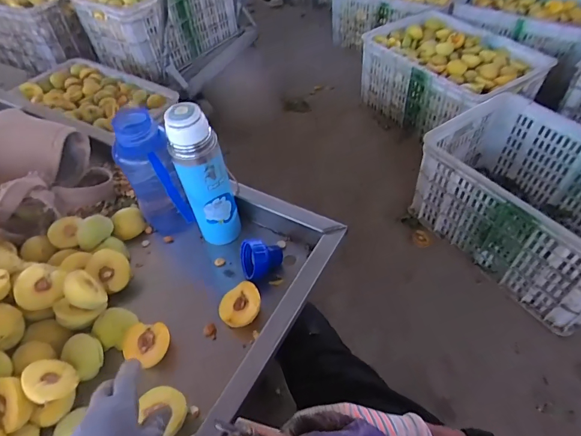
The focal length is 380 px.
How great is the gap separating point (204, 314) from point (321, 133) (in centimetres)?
118.9

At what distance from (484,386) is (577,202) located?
0.702 m

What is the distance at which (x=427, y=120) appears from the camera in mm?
1384

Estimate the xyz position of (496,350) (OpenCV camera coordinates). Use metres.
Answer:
(0.556, 0.357, 1.029)

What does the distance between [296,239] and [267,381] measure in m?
0.449

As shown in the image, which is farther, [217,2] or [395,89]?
[217,2]

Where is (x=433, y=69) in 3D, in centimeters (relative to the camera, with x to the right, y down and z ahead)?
(49.1, -50.7, 130.5)

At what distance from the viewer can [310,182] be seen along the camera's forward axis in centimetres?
148.7

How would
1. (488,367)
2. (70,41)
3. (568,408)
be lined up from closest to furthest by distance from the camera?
(568,408)
(488,367)
(70,41)

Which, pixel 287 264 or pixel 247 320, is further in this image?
pixel 287 264

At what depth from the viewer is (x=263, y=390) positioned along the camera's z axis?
89.8 cm

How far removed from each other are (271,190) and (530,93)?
96.7cm

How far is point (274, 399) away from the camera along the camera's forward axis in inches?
35.21

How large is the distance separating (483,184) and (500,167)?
0.507 metres

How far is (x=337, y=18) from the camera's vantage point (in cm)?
190.0

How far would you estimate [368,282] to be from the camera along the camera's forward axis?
132.7cm

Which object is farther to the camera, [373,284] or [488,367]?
[373,284]

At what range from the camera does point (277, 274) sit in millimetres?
602

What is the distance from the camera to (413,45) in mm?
1440

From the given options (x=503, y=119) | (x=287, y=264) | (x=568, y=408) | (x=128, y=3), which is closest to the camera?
(x=287, y=264)

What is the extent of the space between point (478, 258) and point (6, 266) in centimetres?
110.7

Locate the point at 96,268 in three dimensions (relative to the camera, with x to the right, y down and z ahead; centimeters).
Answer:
(-29.1, 7.6, 57.6)

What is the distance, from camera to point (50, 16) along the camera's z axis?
1.459m
